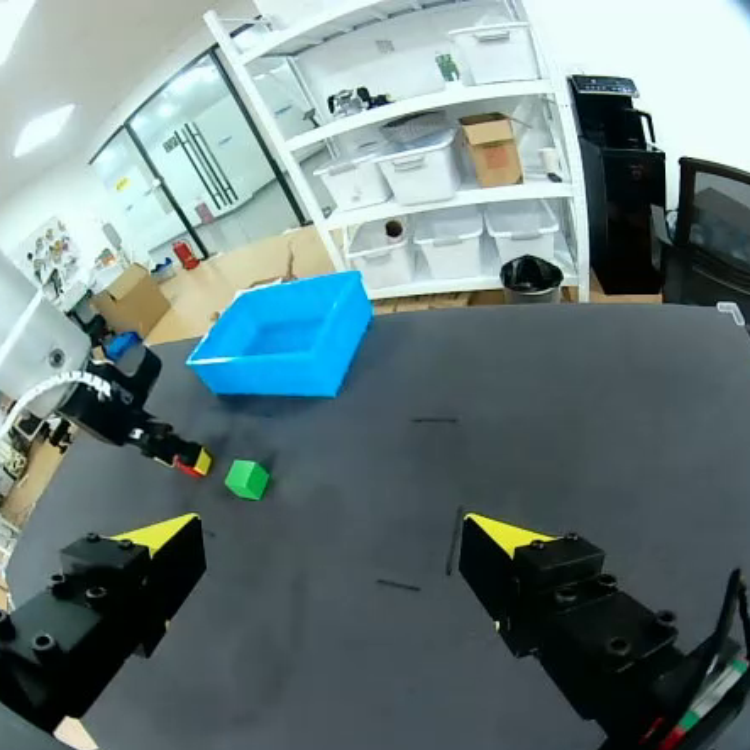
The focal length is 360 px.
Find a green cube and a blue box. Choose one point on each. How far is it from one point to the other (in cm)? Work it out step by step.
Green cube: pixel (246, 483), depth ≈ 34.1 cm
Blue box: pixel (285, 363), depth ≈ 39.0 cm
Difference across the image ≈ 12.8 cm
Depth difference = 39.0 - 34.1 = 4.9 cm
Straight-line distance = √(difference across the image² + depth difference²) = √(12.8² + 4.9²) = 13.7 cm
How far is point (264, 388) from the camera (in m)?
0.456
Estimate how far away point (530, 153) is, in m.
1.091
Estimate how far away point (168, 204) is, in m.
3.349
